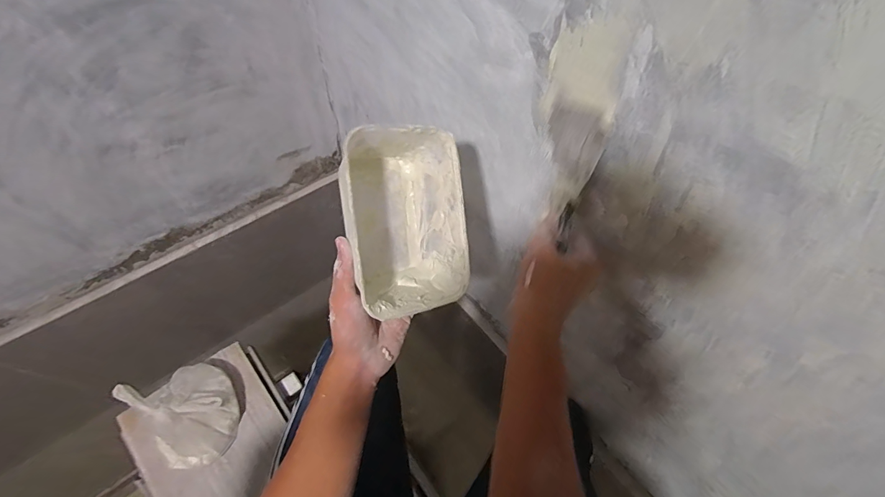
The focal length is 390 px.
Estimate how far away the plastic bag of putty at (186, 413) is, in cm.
60.4
